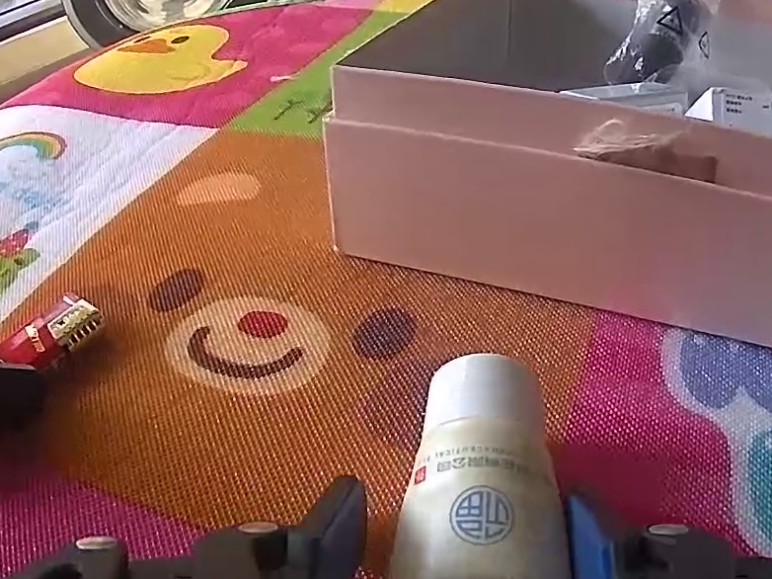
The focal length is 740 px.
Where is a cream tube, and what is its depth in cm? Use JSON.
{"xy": [486, 514], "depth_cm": 12.1}
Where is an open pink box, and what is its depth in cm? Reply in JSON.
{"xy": [630, 238], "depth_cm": 21.1}
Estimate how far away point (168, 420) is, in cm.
19.2
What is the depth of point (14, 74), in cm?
179.0
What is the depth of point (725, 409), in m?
0.20
